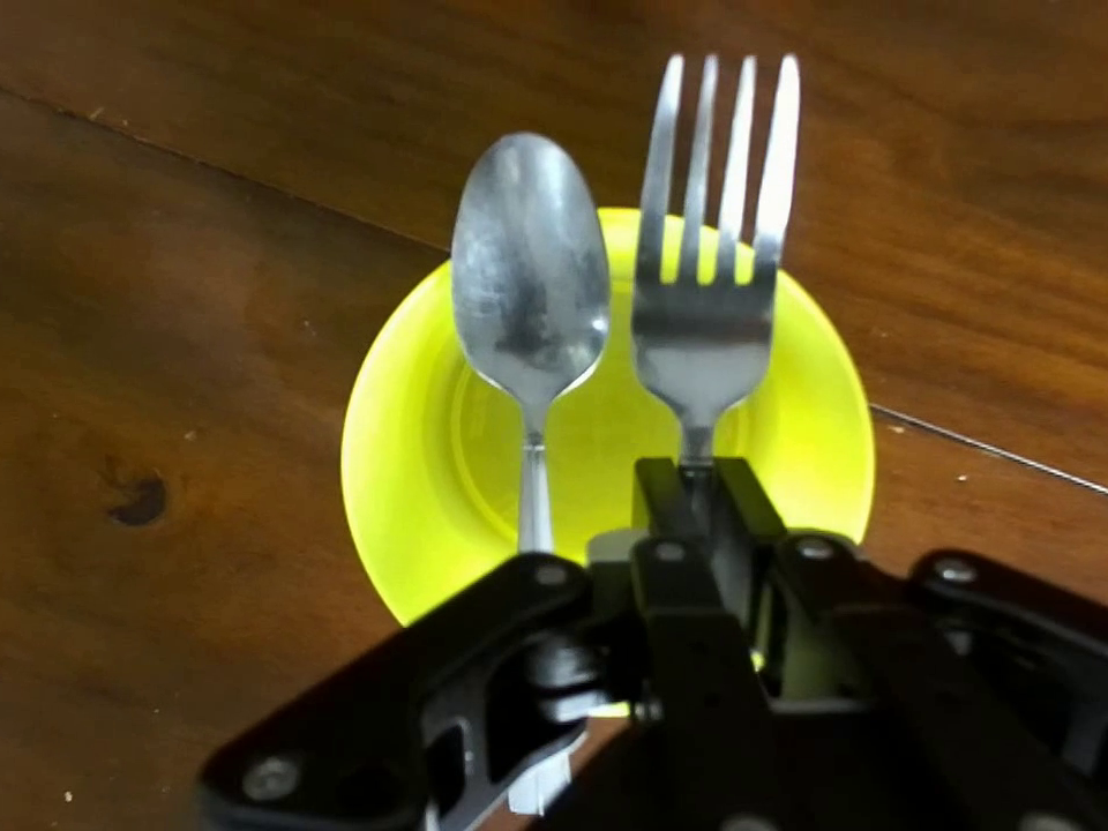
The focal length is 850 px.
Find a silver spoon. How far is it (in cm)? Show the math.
Position in the image: (530, 266)
Opposite edges: (460, 346), (607, 339)
Span in the image = sqrt((607 - 460)^2 + (346 - 339)^2) = 147 px
True span: about 3.0 cm
Depth = focal length * true span / span in the image = 850 * 3.0 / 147 = 17.3 cm
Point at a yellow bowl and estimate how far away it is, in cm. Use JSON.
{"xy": [405, 462], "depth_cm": 20.7}
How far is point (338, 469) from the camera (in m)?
0.24
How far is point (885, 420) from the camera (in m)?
0.24
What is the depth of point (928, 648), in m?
0.10
